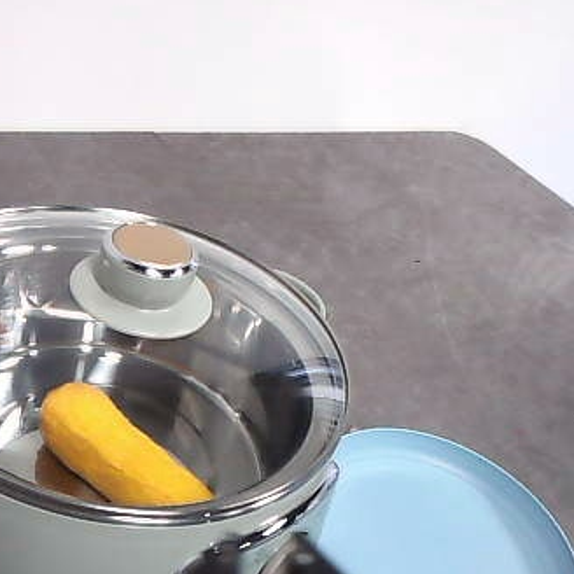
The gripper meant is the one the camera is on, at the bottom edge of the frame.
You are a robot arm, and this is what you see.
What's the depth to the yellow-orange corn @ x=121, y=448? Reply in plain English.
The range from the camera to the yellow-orange corn @ x=121, y=448 is 16.2 in.
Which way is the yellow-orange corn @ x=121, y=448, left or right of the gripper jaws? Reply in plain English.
To grasp the yellow-orange corn @ x=121, y=448, the jaws have to slide left.
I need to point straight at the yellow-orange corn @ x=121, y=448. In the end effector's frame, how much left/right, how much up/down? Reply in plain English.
Aligning the claw with the yellow-orange corn @ x=121, y=448 in the tool frame takes 2.9 in to the left and 3.8 in down.
